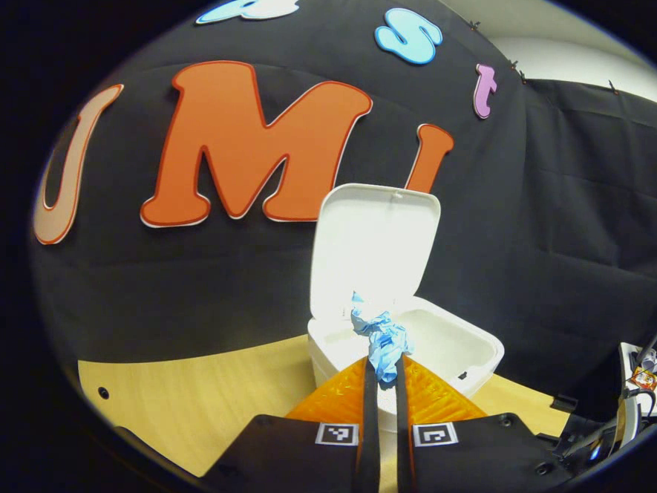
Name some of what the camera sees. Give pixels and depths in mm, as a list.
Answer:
- white desktop bin (460, 348): 286 mm
- crumpled blue paper (380, 337): 134 mm

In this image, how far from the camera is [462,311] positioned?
0.84 meters

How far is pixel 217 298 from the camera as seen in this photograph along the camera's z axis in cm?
41.4

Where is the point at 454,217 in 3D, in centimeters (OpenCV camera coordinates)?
(41.6, -11.7, 70.7)

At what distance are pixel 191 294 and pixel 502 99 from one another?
119.2cm

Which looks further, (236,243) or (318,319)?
(236,243)

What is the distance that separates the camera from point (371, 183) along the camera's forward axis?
1.634ft

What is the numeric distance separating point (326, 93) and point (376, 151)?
0.18 metres

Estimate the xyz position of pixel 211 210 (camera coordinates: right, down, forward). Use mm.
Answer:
(-194, -66, 350)

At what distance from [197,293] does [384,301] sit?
333mm

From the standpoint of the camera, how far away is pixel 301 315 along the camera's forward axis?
1.822 feet

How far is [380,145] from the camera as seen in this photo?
45.8cm

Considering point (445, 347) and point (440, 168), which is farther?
point (440, 168)

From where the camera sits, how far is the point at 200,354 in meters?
0.43

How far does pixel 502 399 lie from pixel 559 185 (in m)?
0.87

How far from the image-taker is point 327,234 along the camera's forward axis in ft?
0.82

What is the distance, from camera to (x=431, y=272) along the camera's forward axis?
2.554ft

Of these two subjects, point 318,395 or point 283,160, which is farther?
point 283,160
